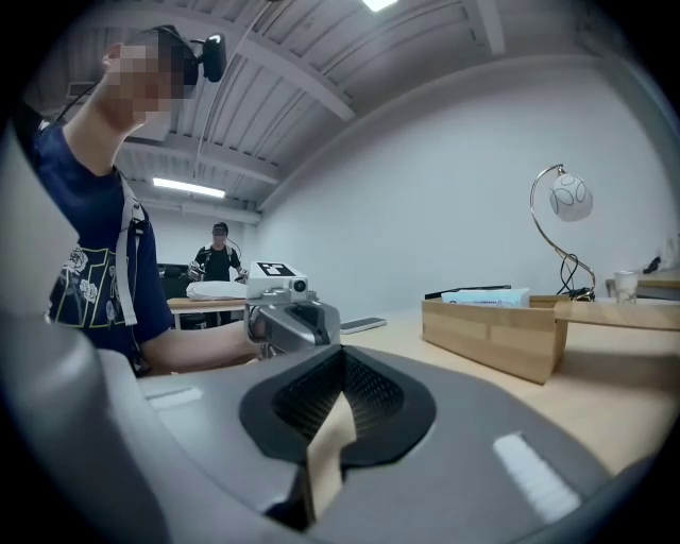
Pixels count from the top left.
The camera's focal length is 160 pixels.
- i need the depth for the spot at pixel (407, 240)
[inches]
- 48.4 inches.
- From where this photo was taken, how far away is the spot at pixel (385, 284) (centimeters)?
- Close to 136.6 centimeters.
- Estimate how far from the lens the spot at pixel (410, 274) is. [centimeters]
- Somewhere near 121.2 centimeters.
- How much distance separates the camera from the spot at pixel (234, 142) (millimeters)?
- Looks like 2013 millimeters.
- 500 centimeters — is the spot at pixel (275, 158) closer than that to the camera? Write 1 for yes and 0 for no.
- 1
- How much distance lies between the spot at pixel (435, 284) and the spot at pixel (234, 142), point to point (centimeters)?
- That's roughly 351.0 centimeters.
